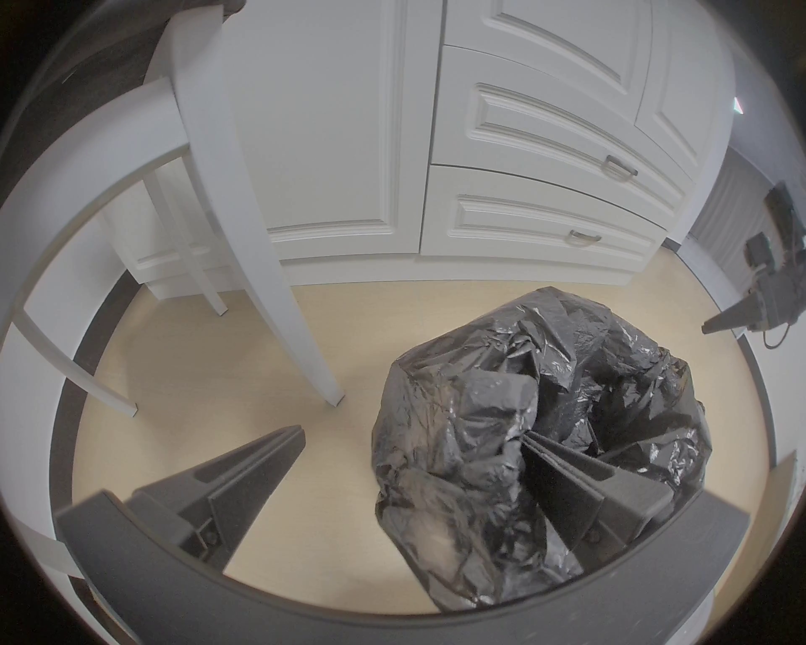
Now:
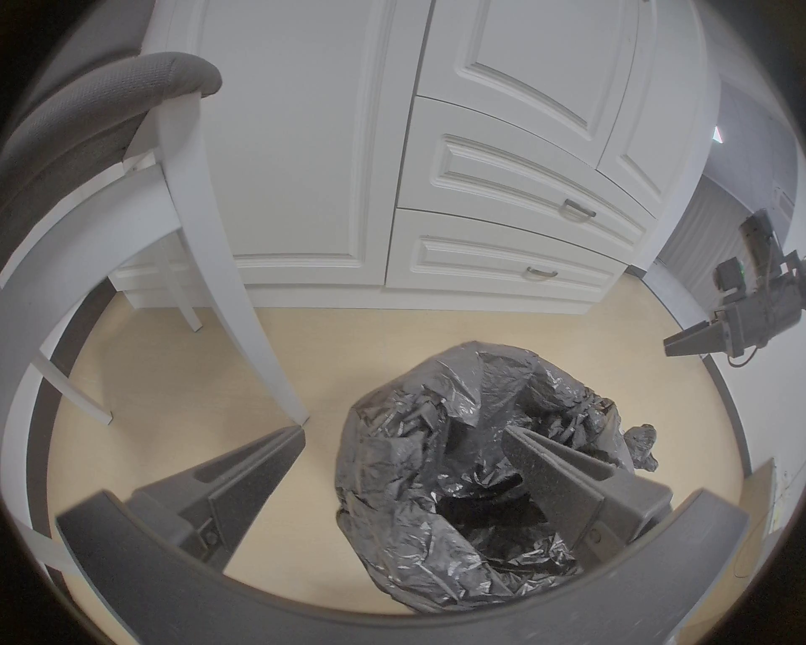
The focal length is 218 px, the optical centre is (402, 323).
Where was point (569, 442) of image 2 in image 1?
[647, 410]
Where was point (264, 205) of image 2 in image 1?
[286, 172]
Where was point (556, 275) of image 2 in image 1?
[599, 239]
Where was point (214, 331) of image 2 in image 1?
[241, 313]
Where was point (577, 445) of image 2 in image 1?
[654, 413]
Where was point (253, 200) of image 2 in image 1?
[274, 168]
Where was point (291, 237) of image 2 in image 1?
[317, 204]
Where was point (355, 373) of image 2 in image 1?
[392, 347]
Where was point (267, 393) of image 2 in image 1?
[299, 373]
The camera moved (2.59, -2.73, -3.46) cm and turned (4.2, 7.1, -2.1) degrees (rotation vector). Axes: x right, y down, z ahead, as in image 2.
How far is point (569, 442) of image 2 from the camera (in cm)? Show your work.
Match in image 1: (647, 410)
Lens distortion: too large to triangulate
Estimated depth ~ 17.1 cm
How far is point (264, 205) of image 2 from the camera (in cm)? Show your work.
Match in image 1: (286, 172)
Lens distortion: too large to triangulate
Estimated depth ~ 31.0 cm
